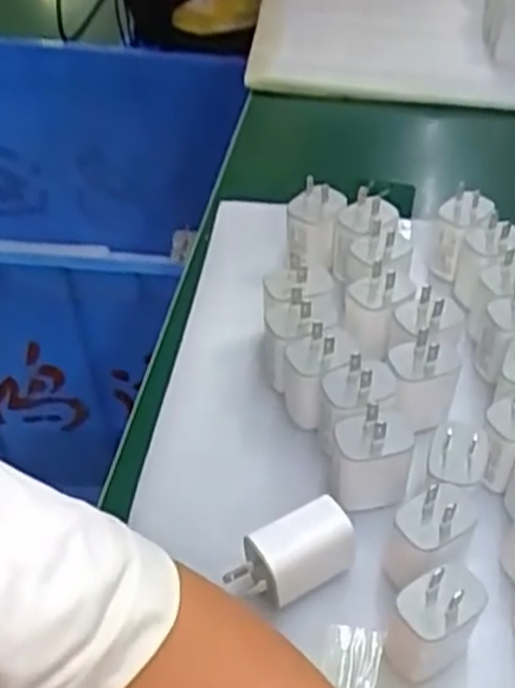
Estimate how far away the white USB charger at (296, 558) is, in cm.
39.1
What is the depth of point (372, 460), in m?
0.414
